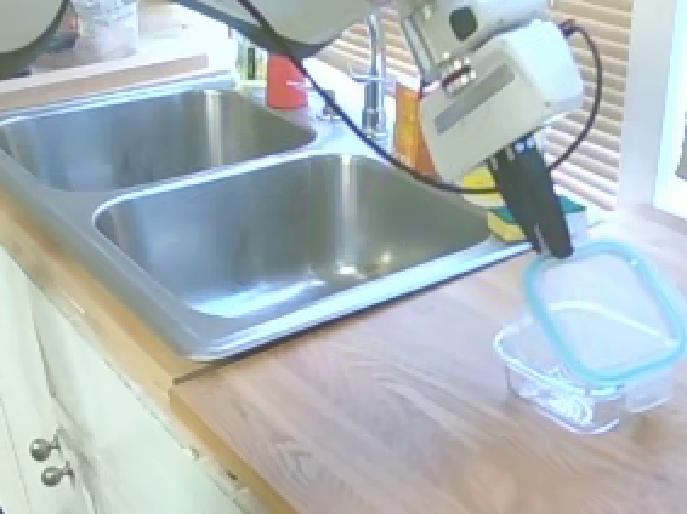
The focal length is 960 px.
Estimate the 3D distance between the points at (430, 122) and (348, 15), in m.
0.16
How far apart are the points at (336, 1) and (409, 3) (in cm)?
7.7
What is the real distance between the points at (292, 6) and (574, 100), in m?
0.22
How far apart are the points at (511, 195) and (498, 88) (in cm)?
9.5
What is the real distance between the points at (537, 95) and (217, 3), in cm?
23.6
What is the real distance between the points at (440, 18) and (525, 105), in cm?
9.8
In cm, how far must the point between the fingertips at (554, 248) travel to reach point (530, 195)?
5.1
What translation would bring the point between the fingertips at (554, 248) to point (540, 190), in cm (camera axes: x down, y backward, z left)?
-4.6, 1.9, 1.4
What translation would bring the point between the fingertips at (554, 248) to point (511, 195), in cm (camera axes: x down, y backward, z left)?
-4.5, -0.3, 3.6
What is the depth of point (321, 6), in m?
0.70
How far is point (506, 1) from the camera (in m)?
0.71
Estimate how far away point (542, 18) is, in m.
0.72
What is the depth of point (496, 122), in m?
0.77
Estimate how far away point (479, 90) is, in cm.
77.6
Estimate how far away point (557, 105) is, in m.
0.71
